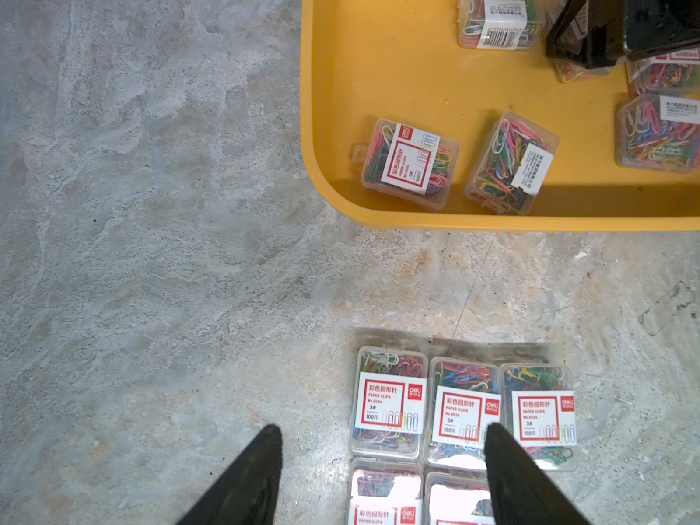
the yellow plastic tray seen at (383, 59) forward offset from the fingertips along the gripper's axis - 10 inches
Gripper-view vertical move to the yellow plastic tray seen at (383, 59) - up
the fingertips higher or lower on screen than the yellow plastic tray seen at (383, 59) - lower
